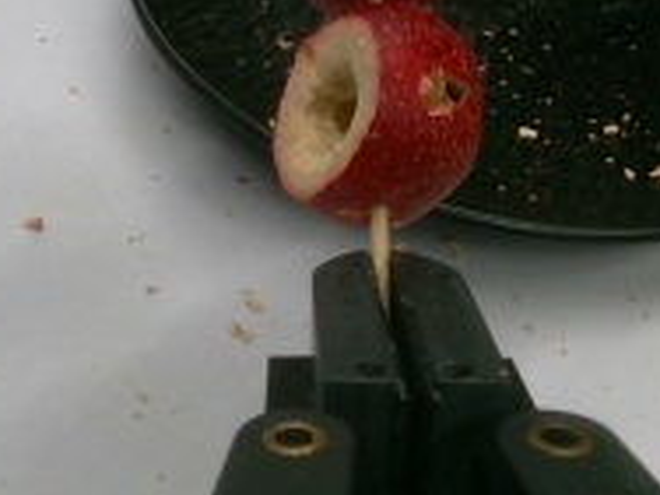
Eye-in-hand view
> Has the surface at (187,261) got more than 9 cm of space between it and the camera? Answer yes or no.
yes
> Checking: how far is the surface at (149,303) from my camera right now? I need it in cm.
16.2
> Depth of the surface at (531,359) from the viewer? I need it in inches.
6.6
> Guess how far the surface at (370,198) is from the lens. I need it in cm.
9.1
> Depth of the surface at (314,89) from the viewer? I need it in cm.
9.5
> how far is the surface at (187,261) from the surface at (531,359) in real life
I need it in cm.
7.9
